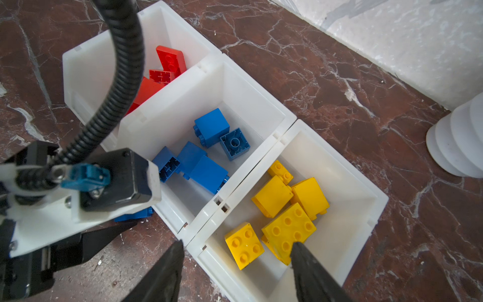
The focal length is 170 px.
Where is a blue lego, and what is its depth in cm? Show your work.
Position in the image: (212, 126)
Endpoints: (204, 115), (218, 140)
Apparent size = √((218 − 204)² + (140 − 115)²) = 29 px
Real size ≈ 3.8 cm
Distance from the camera = focal length × real size ÷ apparent size = 170 × 3.8 ÷ 29 = 22.3 cm
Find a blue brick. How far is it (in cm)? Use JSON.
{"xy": [166, 162], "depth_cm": 20.6}
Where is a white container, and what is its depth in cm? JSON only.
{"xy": [264, 281], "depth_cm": 20.9}
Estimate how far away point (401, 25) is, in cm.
31.7
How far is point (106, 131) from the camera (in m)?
0.086
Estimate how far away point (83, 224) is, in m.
0.103
